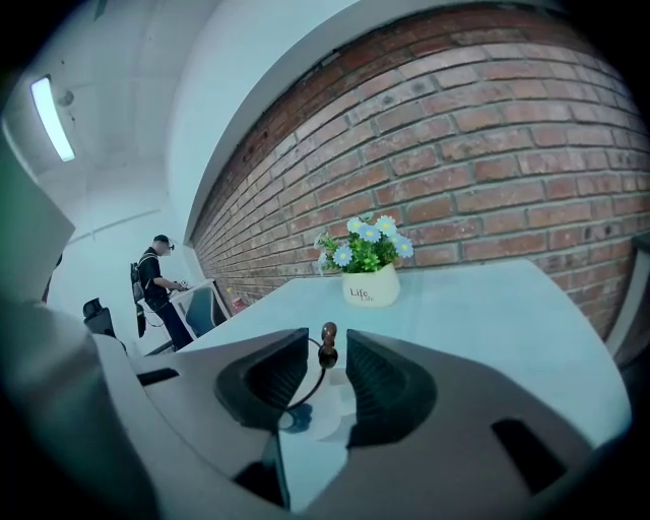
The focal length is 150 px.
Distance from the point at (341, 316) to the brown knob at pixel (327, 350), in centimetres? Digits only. 22
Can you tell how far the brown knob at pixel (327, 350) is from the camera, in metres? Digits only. 0.10
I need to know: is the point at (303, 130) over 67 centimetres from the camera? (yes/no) No.
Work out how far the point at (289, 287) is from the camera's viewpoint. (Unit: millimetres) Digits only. 581
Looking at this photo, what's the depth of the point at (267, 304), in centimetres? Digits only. 49
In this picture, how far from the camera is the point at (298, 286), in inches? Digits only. 22
